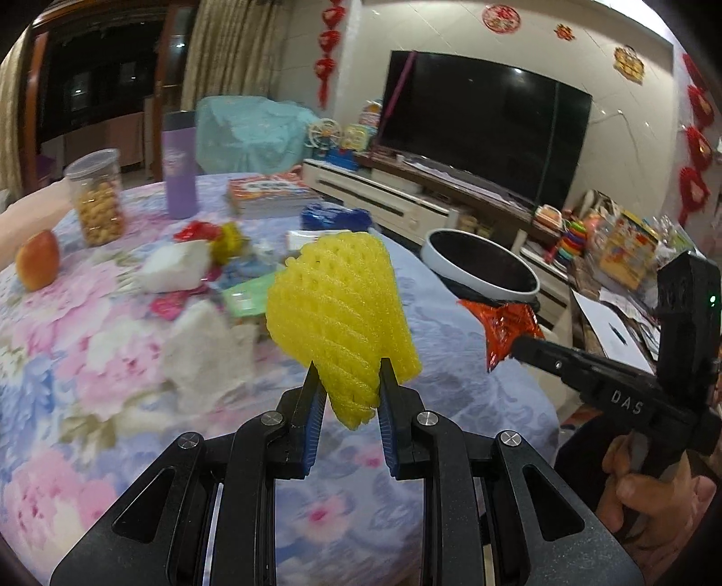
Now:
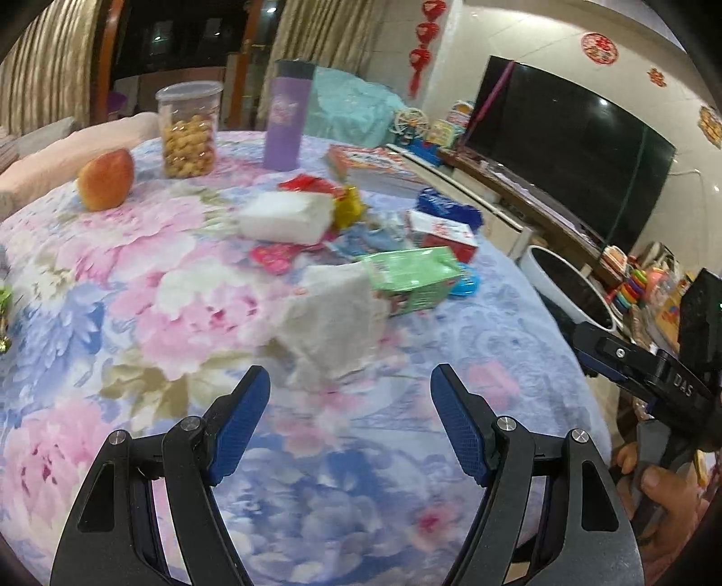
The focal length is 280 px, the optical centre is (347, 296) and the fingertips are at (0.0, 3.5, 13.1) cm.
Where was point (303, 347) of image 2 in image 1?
[181, 378]
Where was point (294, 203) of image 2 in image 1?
[175, 255]
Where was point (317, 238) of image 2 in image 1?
[197, 281]
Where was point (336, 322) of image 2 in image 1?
[197, 353]
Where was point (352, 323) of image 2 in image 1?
[211, 352]
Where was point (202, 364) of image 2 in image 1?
[123, 404]
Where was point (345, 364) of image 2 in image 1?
[220, 386]
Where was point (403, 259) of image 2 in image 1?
[263, 284]
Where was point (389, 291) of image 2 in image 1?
[251, 316]
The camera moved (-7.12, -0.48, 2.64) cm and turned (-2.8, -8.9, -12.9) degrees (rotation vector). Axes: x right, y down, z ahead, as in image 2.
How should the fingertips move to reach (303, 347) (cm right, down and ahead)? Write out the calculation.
In image 1: (181, 378)
Lens distortion: too large to triangulate
Depth ≈ 15.2 cm
Right of the camera = (x - centre x) · depth / focal length = (303 - 347) · 15.2 / 280 = -2.4 cm
Down from the camera = (y - centre y) · depth / focal length = (347 - 296) · 15.2 / 280 = 2.8 cm
Offset = (right, down, depth) - fingertips = (-2.4, 2.8, 15.2) - (0.0, 3.5, 13.1) = (-2.4, -0.7, 2.1) cm
Would closing now pinch that exact spot? no
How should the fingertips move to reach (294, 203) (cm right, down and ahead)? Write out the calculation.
In image 1: (175, 255)
Lens distortion: too large to triangulate
Depth ≈ 23.1 cm
Right of the camera ≈ -4.6 cm
Down from the camera ≈ -8.1 cm
Offset = (right, down, depth) - fingertips = (-4.6, -8.1, 23.1) - (0.0, 3.5, 13.1) = (-4.6, -11.6, 10.0) cm
Would closing now pinch that exact spot? no
